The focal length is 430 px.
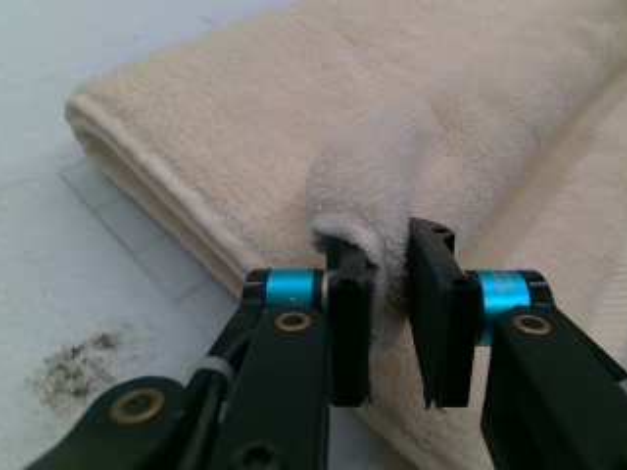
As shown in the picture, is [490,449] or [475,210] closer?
[490,449]

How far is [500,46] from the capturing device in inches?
7.40

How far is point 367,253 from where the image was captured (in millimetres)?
93

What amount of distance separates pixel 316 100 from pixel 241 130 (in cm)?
3.7

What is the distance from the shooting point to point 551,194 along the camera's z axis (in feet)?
0.57

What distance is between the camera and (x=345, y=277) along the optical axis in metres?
0.08

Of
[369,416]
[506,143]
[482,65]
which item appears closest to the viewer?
[369,416]

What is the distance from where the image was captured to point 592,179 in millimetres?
186

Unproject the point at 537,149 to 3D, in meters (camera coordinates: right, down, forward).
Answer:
(0.089, -0.034, 0.162)

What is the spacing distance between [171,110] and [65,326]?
7.2 cm

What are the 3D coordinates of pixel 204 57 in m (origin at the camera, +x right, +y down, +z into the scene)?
(-0.041, -0.067, 0.163)

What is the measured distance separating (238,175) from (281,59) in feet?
0.24

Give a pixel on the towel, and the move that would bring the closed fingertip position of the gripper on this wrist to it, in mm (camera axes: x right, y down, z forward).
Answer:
[420, 118], offset (19, -48, 32)

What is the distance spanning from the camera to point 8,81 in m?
0.19

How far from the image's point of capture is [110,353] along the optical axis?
0.12 m

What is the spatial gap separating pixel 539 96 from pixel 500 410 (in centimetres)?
14.6

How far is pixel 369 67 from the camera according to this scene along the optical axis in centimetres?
17.7
